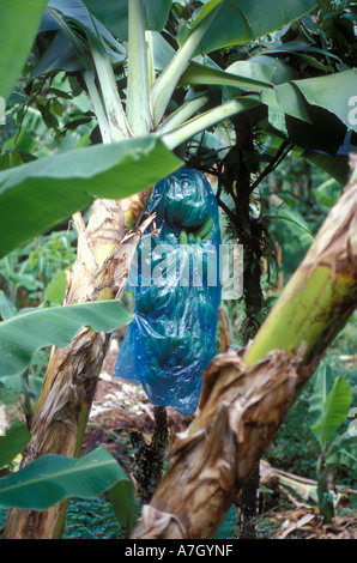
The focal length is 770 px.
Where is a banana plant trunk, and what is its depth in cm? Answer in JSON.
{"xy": [83, 351], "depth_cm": 314.9}
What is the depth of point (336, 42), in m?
3.914
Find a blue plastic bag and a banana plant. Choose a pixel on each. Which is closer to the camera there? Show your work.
Blue plastic bag: pixel (175, 294), depth ≈ 353.0 cm
Banana plant: pixel (327, 429), depth ≈ 487.8 cm
Depths: 353.0 < 487.8
Closer: blue plastic bag
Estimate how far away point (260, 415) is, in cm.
244.5
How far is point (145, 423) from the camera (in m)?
6.099
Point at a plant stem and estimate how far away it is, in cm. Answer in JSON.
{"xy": [176, 70], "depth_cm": 346.1}
